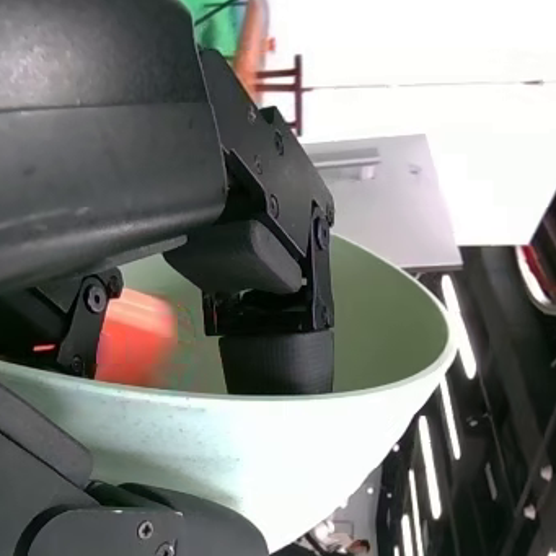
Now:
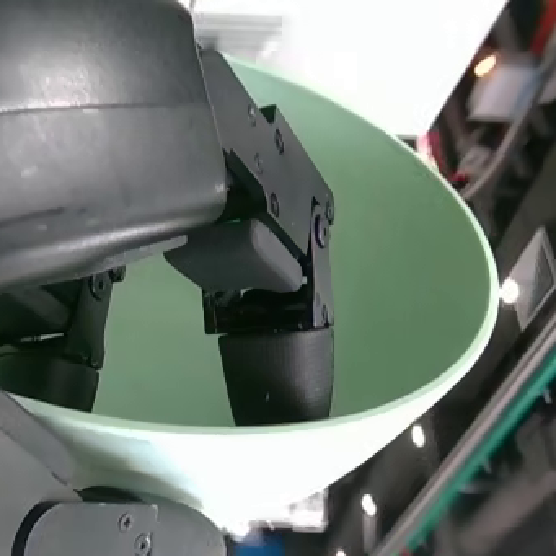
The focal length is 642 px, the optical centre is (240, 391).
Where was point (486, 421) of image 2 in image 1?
out of view
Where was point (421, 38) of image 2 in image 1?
[514, 153]
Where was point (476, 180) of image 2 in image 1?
out of view
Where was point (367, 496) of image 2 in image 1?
out of view
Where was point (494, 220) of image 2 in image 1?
out of view
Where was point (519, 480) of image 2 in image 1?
out of view
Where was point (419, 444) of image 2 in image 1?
out of view
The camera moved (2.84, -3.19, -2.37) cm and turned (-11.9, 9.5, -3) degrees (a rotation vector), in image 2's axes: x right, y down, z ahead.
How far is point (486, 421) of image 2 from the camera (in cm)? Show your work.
In image 1: out of view, so can't triangulate
Depth ≈ 425.9 cm
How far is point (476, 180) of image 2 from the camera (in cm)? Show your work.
In image 1: out of view, so can't triangulate
Depth ≈ 455.1 cm
